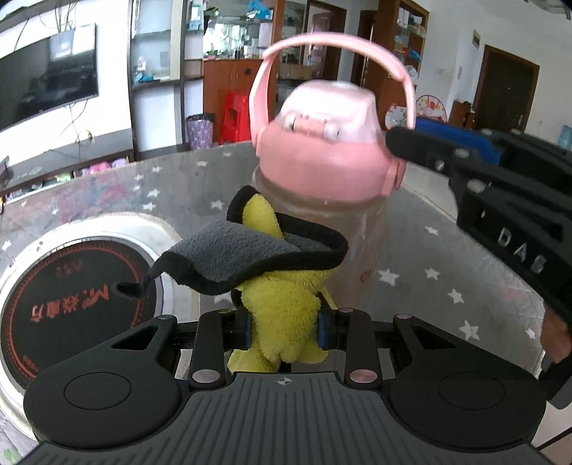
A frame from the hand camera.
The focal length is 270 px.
The distance from the camera to the bench at <447, 272> is 32.4 centimetres.
The camera's distance to the black disc at <71, 304> comes out to 22.3 centimetres.
Between the bench at <447, 272> and the cloth at <278, 297>, the distance is 32.0 centimetres.
The black disc at <71, 304> lies at a distance from the spot at <266, 326> of about 26.7 centimetres.
The direct distance between the spot at <61, 155> and the spot at <462, 44> works out to 502.9 centimetres.
The segment joining the spot at <178, 78> and the spot at <417, 28> has a length of 363.6 centimetres.
Judging by eye, the cloth at <278, 297> is 10.5 centimetres from the camera.
